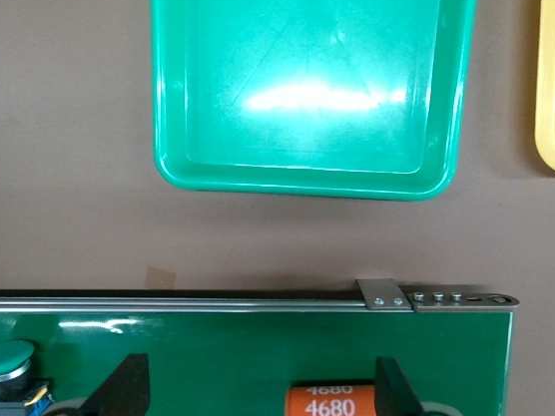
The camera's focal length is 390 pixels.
sideways + vertical offset from gripper axis to the green tray at (322, 90)
In millimetres, please.

I'd say 40 mm to the right and 156 mm up.

Tell me how far the end effector's fingertips are from the green-capped button. In millimetres, please.

Around 270 mm, I'd say.

How far in front of the tool tip does the green tray at (322, 90) sit along the gripper's pointing direction, ignoring sideways offset in millimetres?

About 188 mm, forward only.

